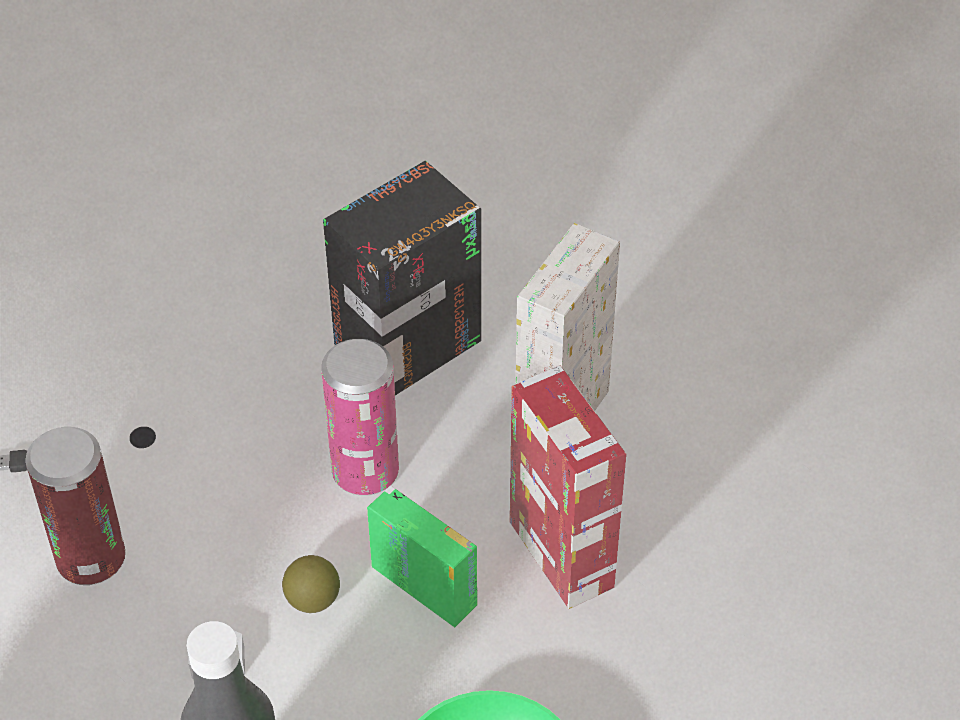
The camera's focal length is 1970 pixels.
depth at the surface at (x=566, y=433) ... 1.36 m
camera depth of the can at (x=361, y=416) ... 1.45 m
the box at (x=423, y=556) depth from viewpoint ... 1.42 m
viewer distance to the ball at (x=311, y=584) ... 1.44 m
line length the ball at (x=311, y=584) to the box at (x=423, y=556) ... 0.09 m
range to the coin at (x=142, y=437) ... 1.57 m
